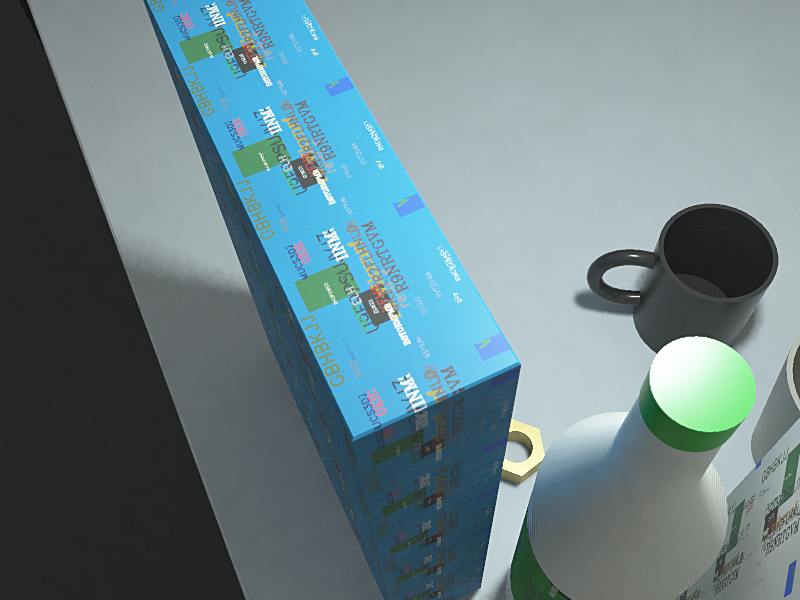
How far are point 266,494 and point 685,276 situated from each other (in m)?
0.314

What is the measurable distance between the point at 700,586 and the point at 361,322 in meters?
0.271

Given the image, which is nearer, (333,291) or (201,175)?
(333,291)

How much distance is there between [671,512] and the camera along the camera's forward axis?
315mm

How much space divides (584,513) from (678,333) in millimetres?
259

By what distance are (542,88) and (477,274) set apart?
178 millimetres

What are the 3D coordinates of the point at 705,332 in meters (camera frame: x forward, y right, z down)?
(0.554, 0.186, 0.020)

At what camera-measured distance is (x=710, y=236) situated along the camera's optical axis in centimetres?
57.9

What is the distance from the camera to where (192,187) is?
0.679m

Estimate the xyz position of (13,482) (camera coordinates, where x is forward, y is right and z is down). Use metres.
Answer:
(1.494, -0.634, 0.299)

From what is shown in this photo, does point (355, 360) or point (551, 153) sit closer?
point (355, 360)

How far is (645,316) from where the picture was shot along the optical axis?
58.5 cm

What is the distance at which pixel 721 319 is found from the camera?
0.539 metres

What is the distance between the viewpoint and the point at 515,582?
1.531 feet

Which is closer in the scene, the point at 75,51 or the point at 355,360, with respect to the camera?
the point at 355,360

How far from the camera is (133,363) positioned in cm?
159.2

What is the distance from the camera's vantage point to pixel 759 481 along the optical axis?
1.281 ft
